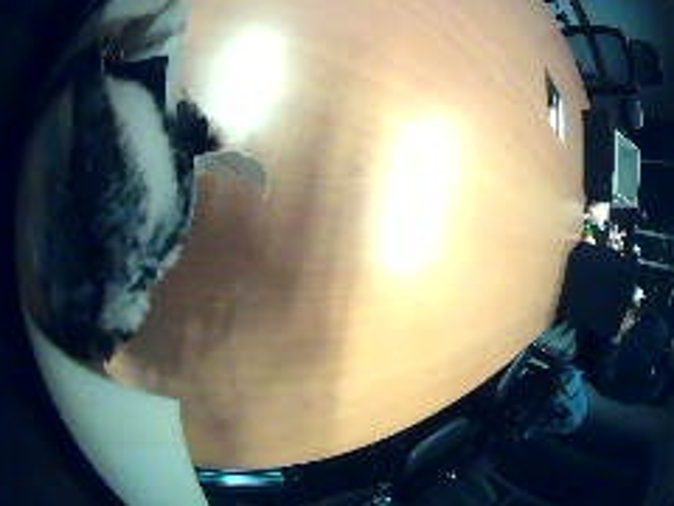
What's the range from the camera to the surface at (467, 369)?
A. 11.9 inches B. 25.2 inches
A
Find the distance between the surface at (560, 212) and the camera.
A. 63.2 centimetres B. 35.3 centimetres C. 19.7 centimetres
B
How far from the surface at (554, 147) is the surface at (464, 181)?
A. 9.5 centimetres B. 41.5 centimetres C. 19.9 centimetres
B
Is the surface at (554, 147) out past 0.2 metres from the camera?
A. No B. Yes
B
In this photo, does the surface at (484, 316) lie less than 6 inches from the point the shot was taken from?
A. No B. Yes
A
